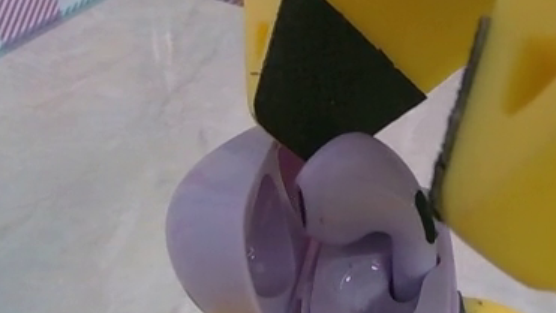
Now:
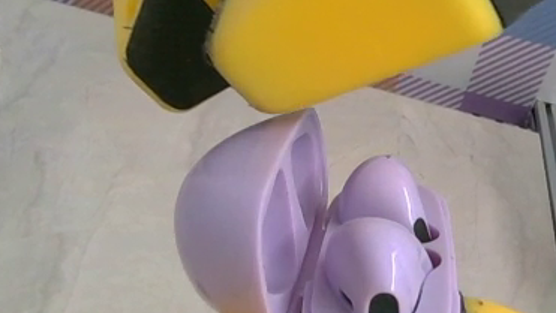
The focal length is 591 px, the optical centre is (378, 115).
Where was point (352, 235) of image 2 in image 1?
moved
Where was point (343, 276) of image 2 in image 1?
moved
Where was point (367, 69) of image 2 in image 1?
moved
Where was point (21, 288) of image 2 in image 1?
hidden
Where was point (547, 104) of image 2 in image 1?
out of view
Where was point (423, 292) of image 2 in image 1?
moved
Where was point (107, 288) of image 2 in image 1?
hidden
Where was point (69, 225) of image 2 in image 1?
hidden
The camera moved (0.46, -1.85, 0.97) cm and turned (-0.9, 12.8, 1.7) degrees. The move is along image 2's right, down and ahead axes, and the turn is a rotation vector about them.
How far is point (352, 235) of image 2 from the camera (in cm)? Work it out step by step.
Match in image 1: it moved, so can't triangulate
Depth ≈ 7.2 cm
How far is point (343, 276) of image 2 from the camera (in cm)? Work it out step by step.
Match in image 1: it moved, so can't triangulate
Depth ≈ 7.1 cm
